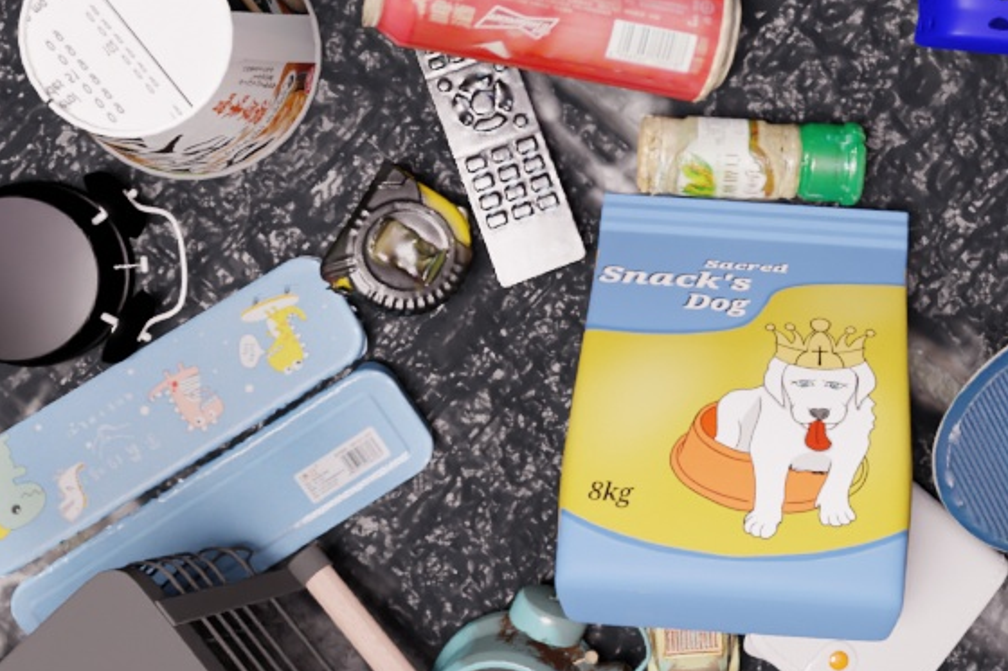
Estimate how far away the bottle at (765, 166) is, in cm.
81.3
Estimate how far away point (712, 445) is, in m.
0.73
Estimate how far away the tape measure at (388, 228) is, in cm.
79.2
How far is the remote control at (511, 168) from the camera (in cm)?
81.0
